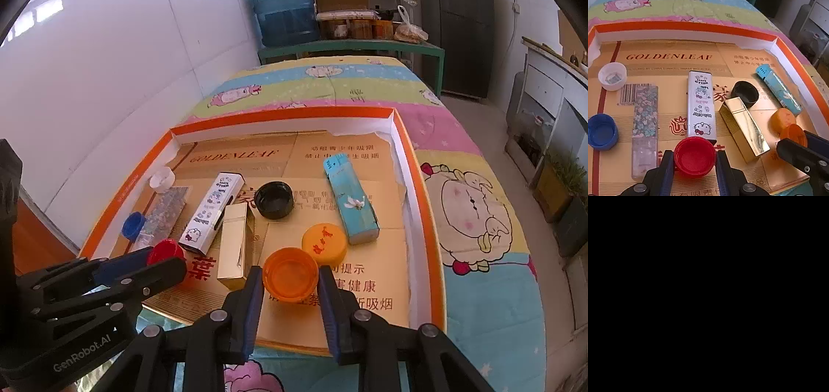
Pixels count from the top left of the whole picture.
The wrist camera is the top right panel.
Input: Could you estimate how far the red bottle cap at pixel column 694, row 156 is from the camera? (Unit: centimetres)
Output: 12.3 cm
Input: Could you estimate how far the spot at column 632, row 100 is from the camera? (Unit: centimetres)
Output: 15.4 cm
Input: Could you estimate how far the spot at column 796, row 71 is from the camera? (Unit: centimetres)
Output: 23.9 cm
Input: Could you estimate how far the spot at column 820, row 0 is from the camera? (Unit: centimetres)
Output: 100.5 cm
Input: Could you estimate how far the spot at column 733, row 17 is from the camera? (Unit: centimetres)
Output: 37.5 cm
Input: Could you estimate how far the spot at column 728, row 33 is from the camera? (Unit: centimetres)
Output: 25.7 cm
